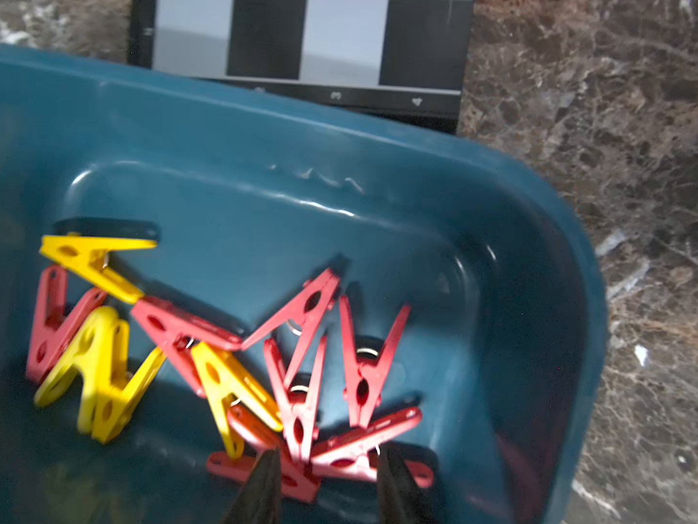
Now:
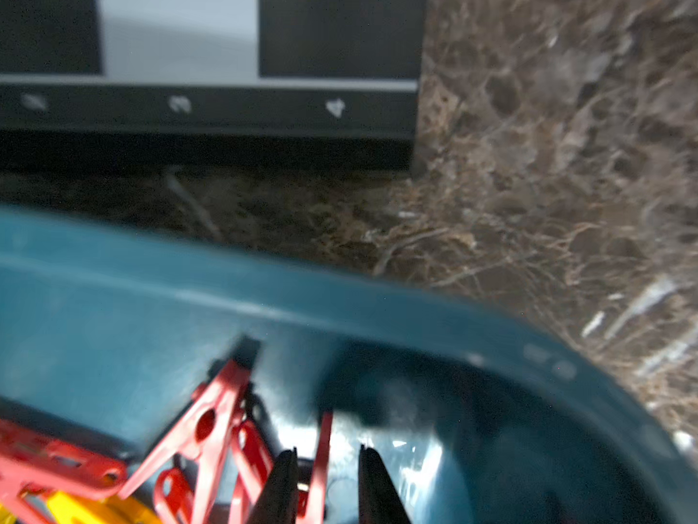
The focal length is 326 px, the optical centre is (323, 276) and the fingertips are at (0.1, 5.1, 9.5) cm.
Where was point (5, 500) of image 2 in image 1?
[164, 346]
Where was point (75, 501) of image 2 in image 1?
[211, 349]
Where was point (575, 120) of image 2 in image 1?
[554, 129]
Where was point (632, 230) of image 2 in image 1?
[594, 198]
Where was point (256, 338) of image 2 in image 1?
[346, 257]
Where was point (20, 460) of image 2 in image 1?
[180, 318]
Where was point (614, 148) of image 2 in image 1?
[579, 147]
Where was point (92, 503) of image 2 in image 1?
[222, 352]
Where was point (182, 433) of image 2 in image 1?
[294, 306]
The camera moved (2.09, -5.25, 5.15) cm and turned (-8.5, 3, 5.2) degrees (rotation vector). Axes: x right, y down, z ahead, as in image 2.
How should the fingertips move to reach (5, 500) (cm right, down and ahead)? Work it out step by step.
Match in image 1: (164, 346)
Lens distortion: small
Corrected for the turn = (164, 346) rotated by (8.5, -3, -5.2) degrees = (151, 313)
Shift in y = 313 - 500 = -187 px
Pixels from centre = 313 - 276 = 37 px
Depth = (focal length × move down - pixels from centre × move ahead) / shift = (326 × (-5.25) - 37 × 5.15) / (-187) = (-1711.5 - 190.55) / (-187) = -1902.05 / (-187) = 10.2 cm
Right of the camera ≈ -10.0 cm
Down from the camera ≈ 6.6 cm
From the fingertips = (right, down, depth) - fingertips = (-10.0, 6.6, 10.2) - (0.1, 5.1, 9.5) = (-10.1, 1.5, 0.7) cm
Between the fingers? no
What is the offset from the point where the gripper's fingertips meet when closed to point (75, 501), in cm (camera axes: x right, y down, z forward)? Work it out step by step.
Match in image 1: (211, 349)
Lens distortion: small
Corrected for the turn = (211, 349) rotated by (8.5, -3, -5.2) degrees = (199, 311)
Shift in y = 311 - 501 = -190 px
Pixels from centre = 311 - 276 = 35 px
Depth = (focal length × move down - pixels from centre × move ahead) / shift = (326 × (-5.25) - 35 × 5.15) / (-190) = (-1711.5 - 180.25) / (-190) = -1891.75 / (-190) = 10.0 cm
Right of the camera ≈ -7.6 cm
Down from the camera ≈ 6.4 cm
From the fingertips = (right, down, depth) - fingertips = (-7.6, 6.4, 10.0) - (0.1, 5.1, 9.5) = (-7.7, 1.3, 0.5) cm
Between the fingers? no
